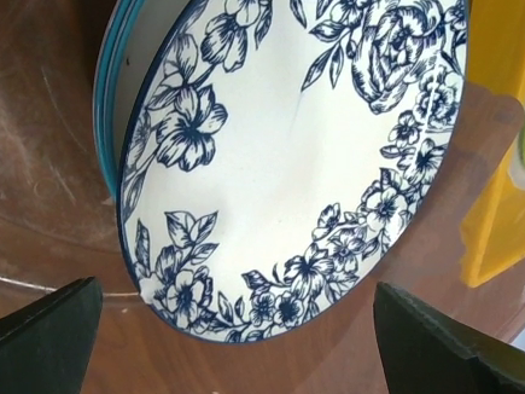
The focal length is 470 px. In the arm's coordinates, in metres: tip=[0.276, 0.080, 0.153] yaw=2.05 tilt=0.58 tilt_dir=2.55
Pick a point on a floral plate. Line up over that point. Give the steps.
Floral plate: at (292, 123)
Going straight down, the gripper lands at: (164, 200)
Error right in the picture ≈ 0.070 m
Error up in the picture ≈ 0.014 m
Picture right, in the arm's axes = (cos(yaw), sin(yaw)) = (cos(2.05), sin(2.05)) = (-0.461, 0.887)
Picture up, in the arm's axes = (-sin(yaw), cos(yaw)) = (-0.887, -0.461)
Move = error right × picture right + error up × picture up = 0.070 × (-0.461, 0.887) + 0.014 × (-0.887, -0.461) = (-0.045, 0.056) m
New position = tip + move = (0.276, 0.080) + (-0.045, 0.056) = (0.231, 0.136) m
Distance to move = √((-0.045)² + 0.056²) = 0.072 m
Lined up before moving (within 0.02 m)? 0.072 ≥ 0.02, so no
